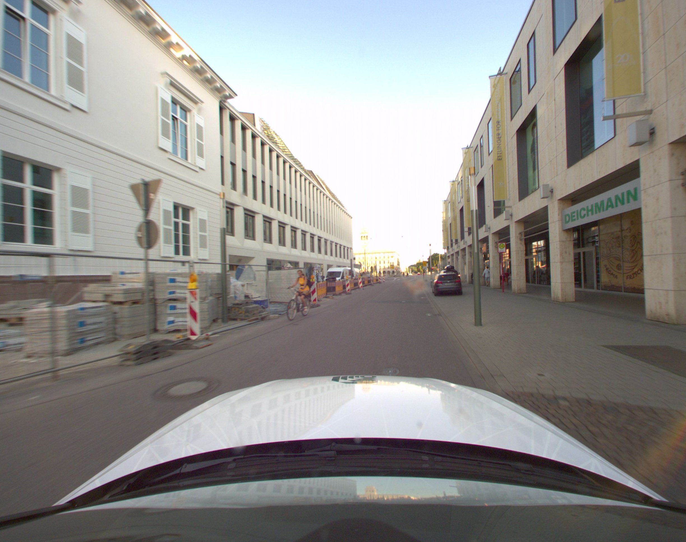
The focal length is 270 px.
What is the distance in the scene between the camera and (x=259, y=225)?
22004 mm

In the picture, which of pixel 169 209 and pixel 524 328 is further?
pixel 169 209

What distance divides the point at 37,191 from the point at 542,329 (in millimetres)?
15474

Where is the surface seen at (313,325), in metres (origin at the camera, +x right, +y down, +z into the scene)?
(-0.88, 1.60, 8.17)

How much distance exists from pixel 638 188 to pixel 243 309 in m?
12.3

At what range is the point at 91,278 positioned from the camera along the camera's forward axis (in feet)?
33.2

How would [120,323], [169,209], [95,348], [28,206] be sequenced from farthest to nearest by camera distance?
[169,209], [28,206], [120,323], [95,348]

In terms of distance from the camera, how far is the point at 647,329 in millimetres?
5943

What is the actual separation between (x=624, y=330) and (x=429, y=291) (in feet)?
51.2

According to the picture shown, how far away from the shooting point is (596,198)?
898cm

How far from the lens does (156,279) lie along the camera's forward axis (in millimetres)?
8227

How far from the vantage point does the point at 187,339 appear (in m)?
6.38

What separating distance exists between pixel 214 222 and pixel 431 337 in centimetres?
1450

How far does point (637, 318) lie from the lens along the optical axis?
23.5ft

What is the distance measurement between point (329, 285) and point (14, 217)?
569 inches

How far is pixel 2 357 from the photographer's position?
18.9 feet

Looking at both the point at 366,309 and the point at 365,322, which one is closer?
the point at 365,322

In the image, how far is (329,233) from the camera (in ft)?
131

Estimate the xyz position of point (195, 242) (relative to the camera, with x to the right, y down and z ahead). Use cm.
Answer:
(-794, -150, 1490)

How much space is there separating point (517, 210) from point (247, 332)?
15.9 m

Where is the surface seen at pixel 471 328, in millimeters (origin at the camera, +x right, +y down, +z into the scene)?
(3457, 1520, 7208)

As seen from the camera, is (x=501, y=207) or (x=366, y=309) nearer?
(x=366, y=309)

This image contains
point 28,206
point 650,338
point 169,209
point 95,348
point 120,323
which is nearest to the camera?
point 650,338
